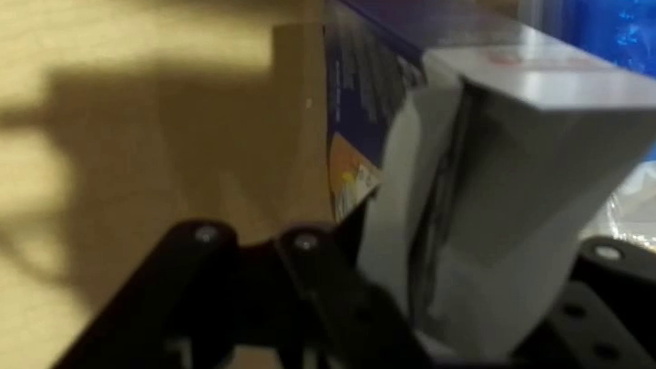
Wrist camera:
The depth of point (287, 160) is 34.8cm.
The depth of point (239, 24) is 32.3cm.
The depth of point (567, 28) is 27.7cm.
The depth of point (507, 344) is 10.6cm.
The depth of point (265, 197) is 35.5cm.
The depth of point (287, 270) is 11.6cm.
